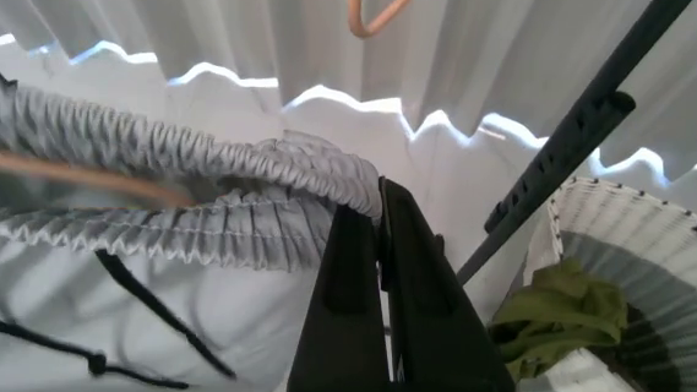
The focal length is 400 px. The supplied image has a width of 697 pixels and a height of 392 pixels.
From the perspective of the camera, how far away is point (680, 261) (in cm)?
68.2

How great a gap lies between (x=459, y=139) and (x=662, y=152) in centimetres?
57.9

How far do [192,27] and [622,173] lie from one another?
1400mm

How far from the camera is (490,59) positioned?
1.044 meters

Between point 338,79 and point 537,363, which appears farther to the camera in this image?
point 338,79

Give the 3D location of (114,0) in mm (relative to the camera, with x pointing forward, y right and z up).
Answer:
(1185, -711, 594)

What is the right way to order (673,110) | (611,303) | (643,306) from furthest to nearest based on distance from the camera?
(673,110) → (643,306) → (611,303)

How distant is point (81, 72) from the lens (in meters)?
1.342

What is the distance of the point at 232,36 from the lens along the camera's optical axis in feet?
3.941

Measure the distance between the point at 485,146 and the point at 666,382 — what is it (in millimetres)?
741

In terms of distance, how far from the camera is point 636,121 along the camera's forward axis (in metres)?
1.104

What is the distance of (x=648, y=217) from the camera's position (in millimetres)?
662

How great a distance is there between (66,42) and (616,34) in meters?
1.616

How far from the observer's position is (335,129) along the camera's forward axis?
50.27 inches

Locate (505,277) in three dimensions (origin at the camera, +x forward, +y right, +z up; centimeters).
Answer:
(103.9, 40.8, -21.3)

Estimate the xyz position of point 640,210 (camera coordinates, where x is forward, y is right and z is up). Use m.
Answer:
(0.662, 0.483, -0.024)

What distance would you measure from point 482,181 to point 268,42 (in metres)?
0.758

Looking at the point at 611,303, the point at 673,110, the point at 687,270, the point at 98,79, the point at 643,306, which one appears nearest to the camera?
the point at 611,303

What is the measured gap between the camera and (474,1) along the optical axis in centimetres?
94.5

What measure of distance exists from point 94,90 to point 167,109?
270 mm

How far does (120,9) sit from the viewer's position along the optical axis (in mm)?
1212

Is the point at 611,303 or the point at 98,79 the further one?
the point at 98,79

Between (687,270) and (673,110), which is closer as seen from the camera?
(687,270)
